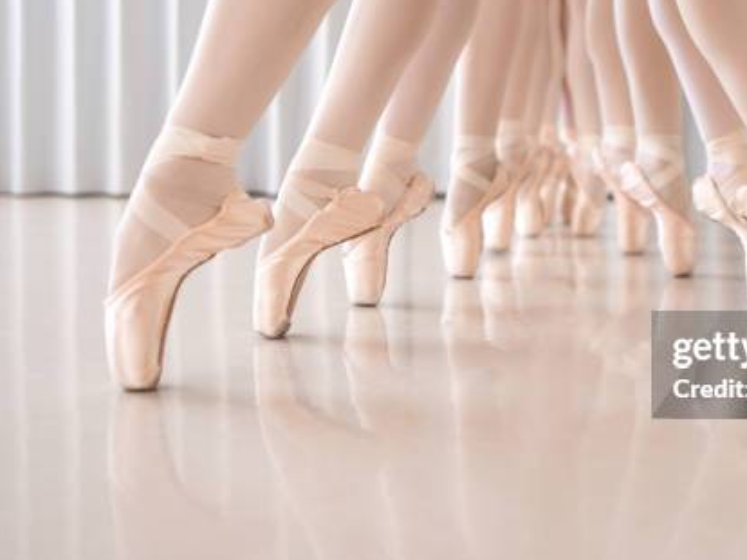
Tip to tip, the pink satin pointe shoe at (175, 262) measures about 0.8ft.
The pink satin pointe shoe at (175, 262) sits 5.6ft from the camera.
